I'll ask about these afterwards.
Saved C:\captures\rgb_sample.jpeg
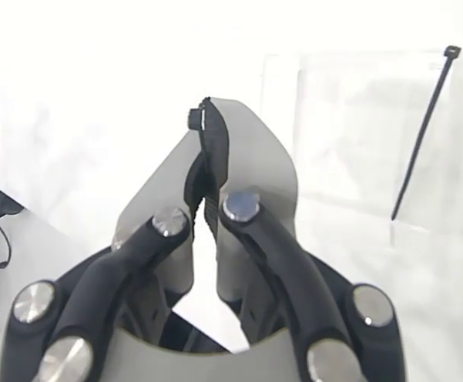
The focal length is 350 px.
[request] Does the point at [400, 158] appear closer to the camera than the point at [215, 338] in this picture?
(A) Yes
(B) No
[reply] A
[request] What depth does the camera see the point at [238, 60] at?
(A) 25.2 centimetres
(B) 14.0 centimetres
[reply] A
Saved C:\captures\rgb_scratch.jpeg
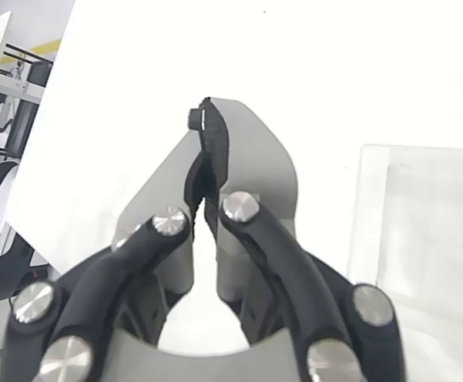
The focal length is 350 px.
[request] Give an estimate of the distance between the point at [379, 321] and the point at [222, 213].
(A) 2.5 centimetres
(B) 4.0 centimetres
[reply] B
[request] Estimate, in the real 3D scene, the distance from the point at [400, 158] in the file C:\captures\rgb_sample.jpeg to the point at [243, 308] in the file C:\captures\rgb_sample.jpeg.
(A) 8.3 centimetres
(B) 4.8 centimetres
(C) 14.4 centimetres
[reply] C
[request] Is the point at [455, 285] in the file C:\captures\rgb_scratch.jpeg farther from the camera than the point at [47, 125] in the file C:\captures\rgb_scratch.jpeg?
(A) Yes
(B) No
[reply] B
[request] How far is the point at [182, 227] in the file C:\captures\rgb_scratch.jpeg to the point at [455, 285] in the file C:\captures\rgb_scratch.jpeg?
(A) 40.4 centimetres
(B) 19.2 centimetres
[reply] B
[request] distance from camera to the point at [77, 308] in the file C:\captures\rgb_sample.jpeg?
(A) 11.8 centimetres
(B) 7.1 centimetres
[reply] B
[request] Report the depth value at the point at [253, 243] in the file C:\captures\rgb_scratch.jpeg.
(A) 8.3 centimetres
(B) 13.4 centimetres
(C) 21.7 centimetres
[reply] A
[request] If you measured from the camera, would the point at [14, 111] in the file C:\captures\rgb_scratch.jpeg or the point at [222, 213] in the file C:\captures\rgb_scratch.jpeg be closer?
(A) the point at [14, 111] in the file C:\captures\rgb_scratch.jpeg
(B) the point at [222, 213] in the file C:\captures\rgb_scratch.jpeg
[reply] B
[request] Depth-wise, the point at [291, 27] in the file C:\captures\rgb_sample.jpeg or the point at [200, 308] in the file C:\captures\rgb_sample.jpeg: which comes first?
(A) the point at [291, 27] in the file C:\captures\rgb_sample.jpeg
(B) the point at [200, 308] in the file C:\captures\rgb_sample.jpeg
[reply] A
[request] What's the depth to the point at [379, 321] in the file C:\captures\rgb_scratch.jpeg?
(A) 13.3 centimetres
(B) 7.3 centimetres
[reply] B
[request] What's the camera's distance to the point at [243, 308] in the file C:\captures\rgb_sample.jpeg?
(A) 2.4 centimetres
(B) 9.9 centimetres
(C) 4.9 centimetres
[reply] B
